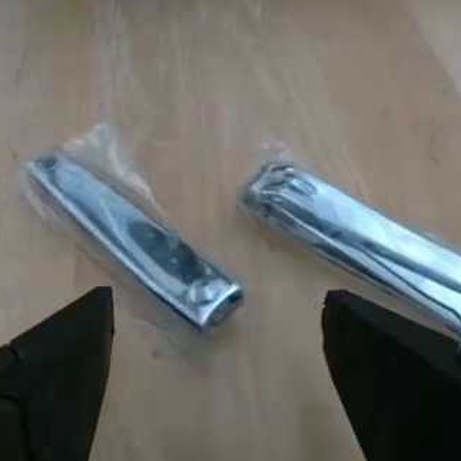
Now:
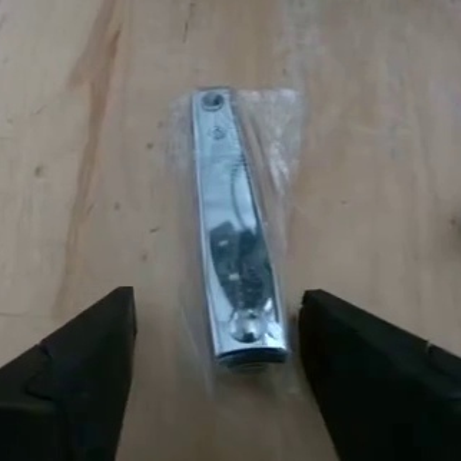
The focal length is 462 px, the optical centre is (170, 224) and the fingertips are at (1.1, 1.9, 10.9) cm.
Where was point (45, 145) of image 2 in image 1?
out of view
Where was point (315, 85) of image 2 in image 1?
[126, 111]
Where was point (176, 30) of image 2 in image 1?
[9, 78]
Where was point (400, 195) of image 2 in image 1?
[193, 192]
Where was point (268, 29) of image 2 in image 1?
[88, 69]
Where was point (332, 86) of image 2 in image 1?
[140, 111]
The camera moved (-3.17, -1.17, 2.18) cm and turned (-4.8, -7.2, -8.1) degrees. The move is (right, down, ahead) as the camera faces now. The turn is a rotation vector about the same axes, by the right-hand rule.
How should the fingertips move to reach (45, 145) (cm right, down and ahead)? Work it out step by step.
Same point in image 1: out of view, so can't triangulate
Depth by eye ≈ 13.3 cm
Right of the camera = (x - centre x) · depth / focal length = (45 - 170) · 13.3 / 462 = -3.6 cm
Down from the camera = (y - centre y) · depth / focal length = (145 - 224) · 13.3 / 462 = -2.3 cm
Offset = (right, down, depth) - fingertips = (-3.6, -2.3, 13.3) - (1.1, 1.9, 10.9) = (-4.7, -4.2, 2.4) cm
Between the fingers? no
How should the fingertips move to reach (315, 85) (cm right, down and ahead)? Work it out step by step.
Same point in image 1: (126, 111)
Lens distortion: small
With the camera's turn undone = (126, 111) rotated by (4.8, 7.2, 8.1) degrees = (203, 68)
Shift in x = 203 - 315 = -112 px
Pixels from centre = 203 - 170 = 33 px
Depth = (focal length · move right - pixels from centre · move ahead) / shift = (462 · (-3.17) - 33 · 2.18) / (-112) = (-1464.54 - 71.94) / (-112) = -1536.48 / (-112) = 13.7 cm
Right of the camera = (x - centre x) · depth / focal length = (315 - 170) · 13.7 / 462 = 4.3 cm
Down from the camera = (y - centre y) · depth / focal length = (85 - 224) · 13.7 / 462 = -4.1 cm
Offset = (right, down, depth) - fingertips = (4.3, -4.1, 13.7) - (1.1, 1.9, 10.9) = (3.2, -6.0, 2.8) cm
Between the fingers? no
